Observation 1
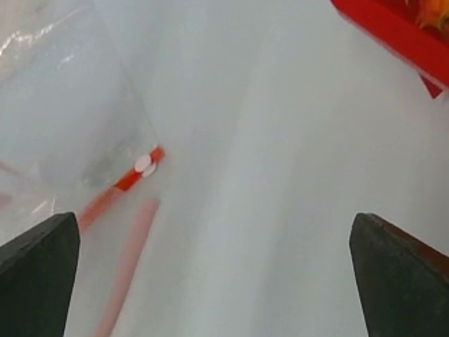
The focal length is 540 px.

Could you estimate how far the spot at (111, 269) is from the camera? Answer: 0.408 meters
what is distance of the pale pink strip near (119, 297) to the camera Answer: 0.392 meters
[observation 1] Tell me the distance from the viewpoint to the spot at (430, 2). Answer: 0.226 meters
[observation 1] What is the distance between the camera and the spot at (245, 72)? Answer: 0.418 meters
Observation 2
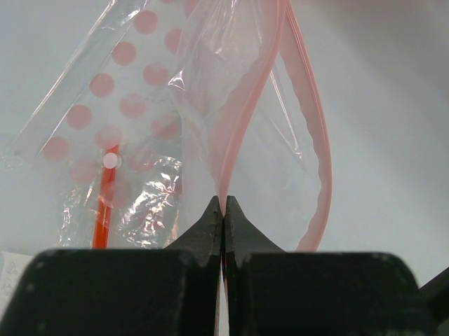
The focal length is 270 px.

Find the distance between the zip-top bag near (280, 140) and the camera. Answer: 0.248 meters
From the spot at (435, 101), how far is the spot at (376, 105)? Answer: 0.054 meters
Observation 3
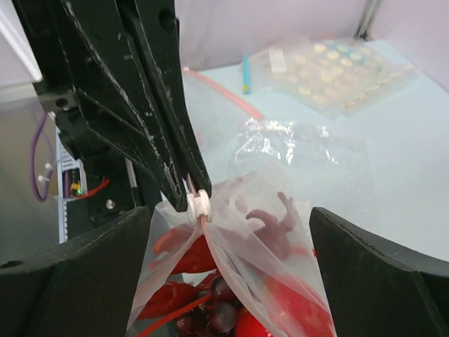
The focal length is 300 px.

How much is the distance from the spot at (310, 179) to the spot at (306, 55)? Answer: 0.379 meters
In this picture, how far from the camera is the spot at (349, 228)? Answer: 0.095 meters
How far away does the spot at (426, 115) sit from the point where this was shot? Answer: 0.658 meters
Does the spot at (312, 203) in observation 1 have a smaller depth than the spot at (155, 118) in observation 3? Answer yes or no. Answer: No
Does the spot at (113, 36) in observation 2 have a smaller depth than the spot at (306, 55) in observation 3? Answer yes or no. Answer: Yes
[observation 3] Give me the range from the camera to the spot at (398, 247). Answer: 0.078 meters
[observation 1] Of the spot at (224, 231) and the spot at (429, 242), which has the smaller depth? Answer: The spot at (429, 242)
